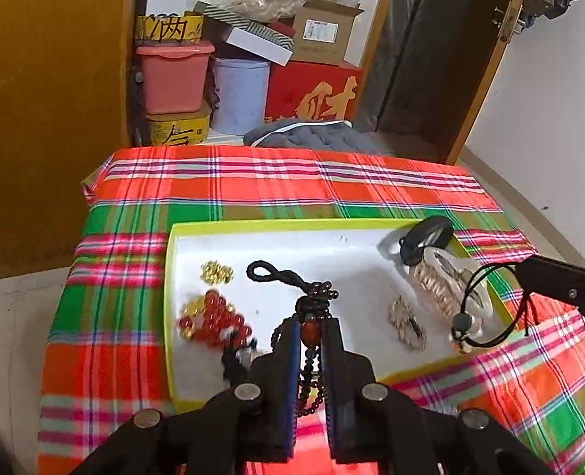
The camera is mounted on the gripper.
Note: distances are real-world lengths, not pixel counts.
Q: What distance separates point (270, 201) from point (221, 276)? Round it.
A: 12 cm
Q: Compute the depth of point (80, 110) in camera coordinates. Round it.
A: 54 cm
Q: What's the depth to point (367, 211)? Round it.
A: 38 cm
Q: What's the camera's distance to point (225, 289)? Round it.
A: 26 cm
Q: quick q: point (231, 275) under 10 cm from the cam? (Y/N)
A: N
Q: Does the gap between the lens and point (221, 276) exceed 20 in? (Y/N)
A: N
